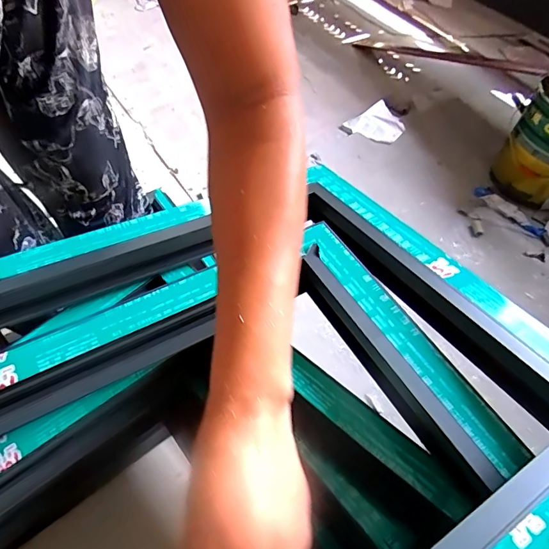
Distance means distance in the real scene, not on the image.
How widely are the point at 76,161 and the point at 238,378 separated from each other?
500 millimetres

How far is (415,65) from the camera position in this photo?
6.415ft

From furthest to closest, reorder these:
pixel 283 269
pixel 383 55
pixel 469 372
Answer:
pixel 383 55 > pixel 469 372 > pixel 283 269

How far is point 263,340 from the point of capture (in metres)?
0.265

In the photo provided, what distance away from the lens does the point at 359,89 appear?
72.20 inches

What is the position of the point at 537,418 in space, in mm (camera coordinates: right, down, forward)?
(284, 155, 452)

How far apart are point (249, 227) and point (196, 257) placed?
0.336m

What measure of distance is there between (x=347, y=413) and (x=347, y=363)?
0.167m

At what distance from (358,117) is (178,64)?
745 millimetres

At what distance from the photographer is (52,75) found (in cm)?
51.1

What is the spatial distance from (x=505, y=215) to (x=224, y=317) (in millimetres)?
1409

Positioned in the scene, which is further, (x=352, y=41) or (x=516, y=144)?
(x=352, y=41)

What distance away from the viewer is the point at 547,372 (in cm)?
43.6

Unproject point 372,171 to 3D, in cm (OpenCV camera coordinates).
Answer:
(35.7, -37.6, 153.6)

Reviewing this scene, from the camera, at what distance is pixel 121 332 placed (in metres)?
0.484

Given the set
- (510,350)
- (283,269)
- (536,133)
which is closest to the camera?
(283,269)

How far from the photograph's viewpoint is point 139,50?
6.004 ft

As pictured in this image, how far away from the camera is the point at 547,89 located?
1.225 m

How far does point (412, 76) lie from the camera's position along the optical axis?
1942mm

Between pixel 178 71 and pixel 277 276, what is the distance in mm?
1656

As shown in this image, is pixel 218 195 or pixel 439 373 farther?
pixel 439 373

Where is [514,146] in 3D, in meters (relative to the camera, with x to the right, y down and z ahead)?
(0.801, -0.427, 1.403)
